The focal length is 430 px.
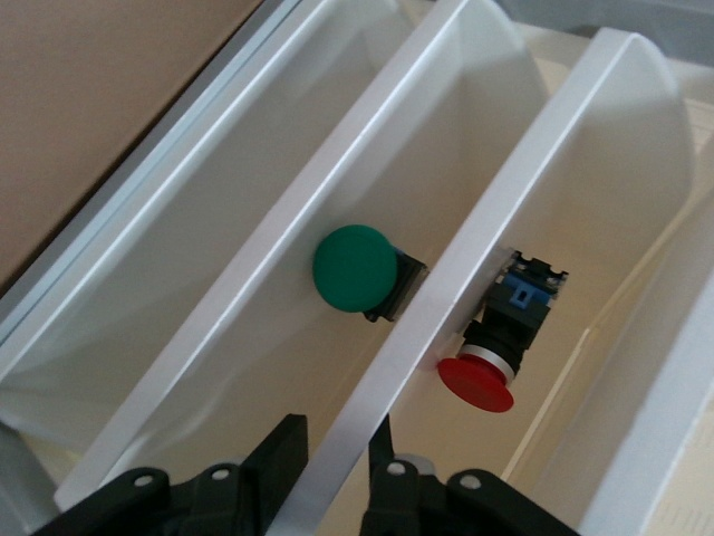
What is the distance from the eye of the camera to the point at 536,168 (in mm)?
137

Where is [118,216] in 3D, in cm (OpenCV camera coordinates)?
(-10.0, -2.4, 17.8)

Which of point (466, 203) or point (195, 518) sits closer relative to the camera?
point (195, 518)

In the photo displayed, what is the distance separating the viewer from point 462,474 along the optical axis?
112mm

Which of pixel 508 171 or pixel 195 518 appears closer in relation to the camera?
pixel 195 518

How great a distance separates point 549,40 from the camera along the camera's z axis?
17.2 centimetres

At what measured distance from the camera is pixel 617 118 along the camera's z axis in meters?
0.176

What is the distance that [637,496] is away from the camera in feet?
0.335

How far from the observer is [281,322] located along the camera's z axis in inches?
7.14

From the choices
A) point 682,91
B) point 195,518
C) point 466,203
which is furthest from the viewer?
point 466,203

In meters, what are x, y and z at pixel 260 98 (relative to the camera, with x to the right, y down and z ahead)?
(-0.045, -0.078, 0.192)

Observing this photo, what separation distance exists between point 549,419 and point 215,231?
0.258 metres

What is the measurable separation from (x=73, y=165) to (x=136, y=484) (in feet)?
0.436

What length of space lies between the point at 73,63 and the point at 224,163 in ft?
0.211

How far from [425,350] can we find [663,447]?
0.062m

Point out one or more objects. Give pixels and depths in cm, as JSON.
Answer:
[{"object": "green-capped button", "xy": [354, 266], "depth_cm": 18.2}, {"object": "drawer", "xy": [442, 286], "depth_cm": 13.0}, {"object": "red-capped button", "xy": [478, 383], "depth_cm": 19.6}]

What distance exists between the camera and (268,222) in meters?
0.155

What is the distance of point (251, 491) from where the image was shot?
0.112m
